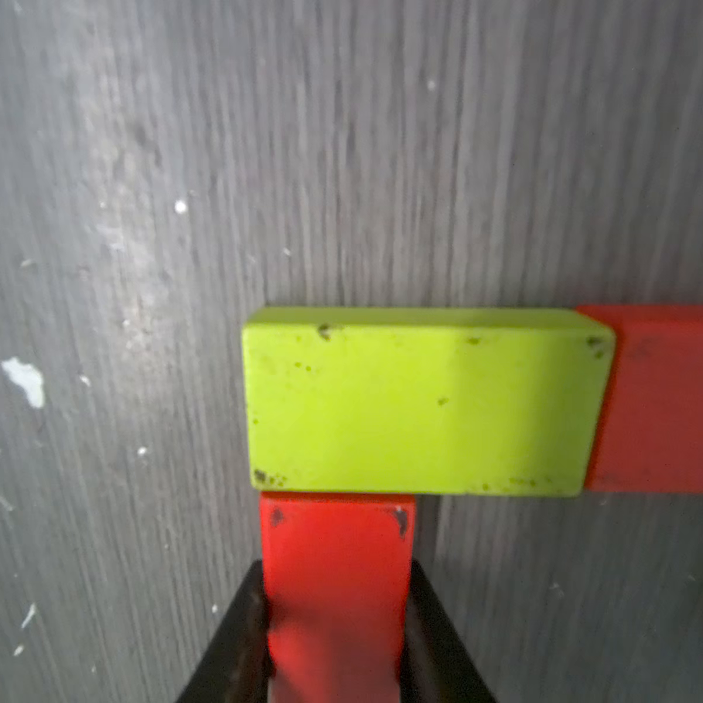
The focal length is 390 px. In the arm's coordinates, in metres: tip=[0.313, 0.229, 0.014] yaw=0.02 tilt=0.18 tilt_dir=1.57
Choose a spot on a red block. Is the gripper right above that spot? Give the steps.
Red block: at (337, 566)
Spot straight below the gripper: (342, 578)
Gap right in the image ≈ -0.002 m
Gap up in the image ≈ 0.020 m
Image right, in the arm's axes = (cos(yaw), sin(yaw)) = (cos(0.02), sin(0.02)) = (1.000, 0.020)
Image up, in the arm's axes = (-sin(yaw), cos(yaw)) = (-0.020, 1.000)
Move = gap right × image right + gap up × image up = -0.002 × (1.000, 0.020) + 0.020 × (-0.020, 1.000) = (-0.002, 0.020) m
New position = tip + move = (0.313, 0.229) + (-0.002, 0.020) = (0.311, 0.249) m
Length of the move = √((-0.002)² + 0.020²) = 0.02010 m
Lined up (within 0.02 m)? 0.02010 ≥ 0.02, so no
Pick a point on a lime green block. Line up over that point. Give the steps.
Lime green block: at (425, 402)
Spot straight below the gripper: (342, 578)
Gap right in the image ≈ 0.013 m
Gap up in the image ≈ 0.051 m
Image right, in the arm's axes = (cos(yaw), sin(yaw)) = (cos(0.02), sin(0.02)) = (1.000, 0.020)
Image up, in the arm's axes = (-sin(yaw), cos(yaw)) = (-0.020, 1.000)
Move = gap right × image right + gap up × image up = 0.013 × (1.000, 0.020) + 0.051 × (-0.020, 1.000) = (0.012, 0.051) m
New position = tip + move = (0.313, 0.229) + (0.012, 0.051) = (0.325, 0.280) m
Length of the move = √(0.012² + 0.051²) = 0.052 m
Lined up already (within 0.02 m)? 0.052 ≥ 0.02, so no
